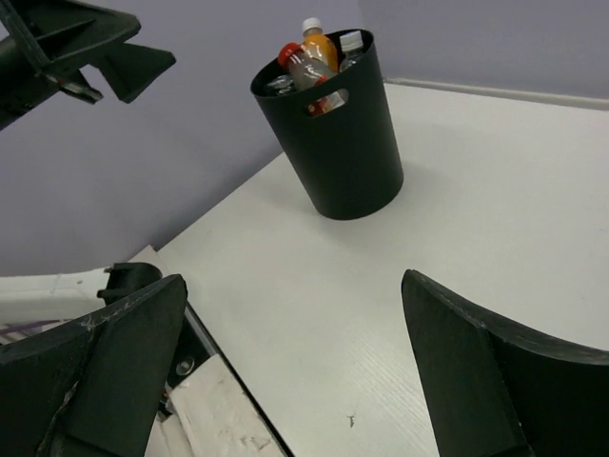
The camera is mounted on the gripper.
Comparing the spot at 120,207 and the spot at 543,52, the more distant object is the spot at 120,207.
Comparing the spot at 336,336 and the spot at 500,420, the more distant object is the spot at 336,336.
Comparing the spot at 518,254 and the spot at 23,30, the more distant object is the spot at 518,254.
